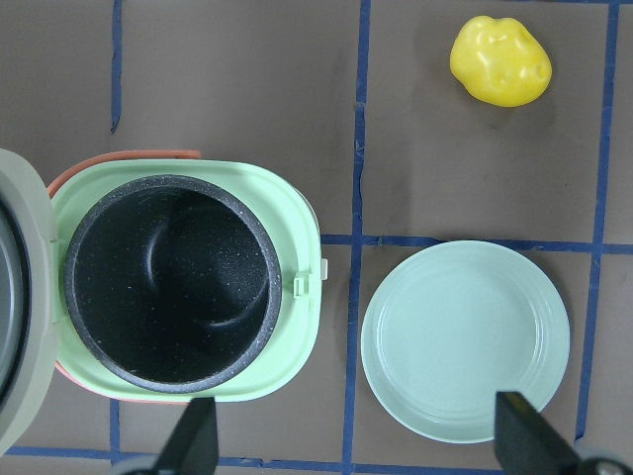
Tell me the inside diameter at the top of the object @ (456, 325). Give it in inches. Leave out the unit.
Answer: 7.4
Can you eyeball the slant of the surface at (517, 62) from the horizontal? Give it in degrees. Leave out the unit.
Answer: 8
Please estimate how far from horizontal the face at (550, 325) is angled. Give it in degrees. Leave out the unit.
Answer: 21
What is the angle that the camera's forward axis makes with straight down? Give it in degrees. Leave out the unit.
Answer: 5
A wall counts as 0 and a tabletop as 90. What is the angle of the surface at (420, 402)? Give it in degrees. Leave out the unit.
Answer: 78
